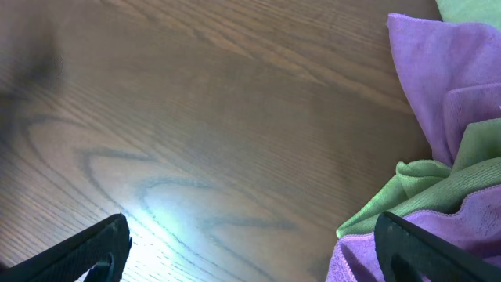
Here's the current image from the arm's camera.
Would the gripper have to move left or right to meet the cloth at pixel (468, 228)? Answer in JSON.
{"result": "right"}
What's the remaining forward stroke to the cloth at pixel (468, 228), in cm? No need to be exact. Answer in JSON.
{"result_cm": 10}
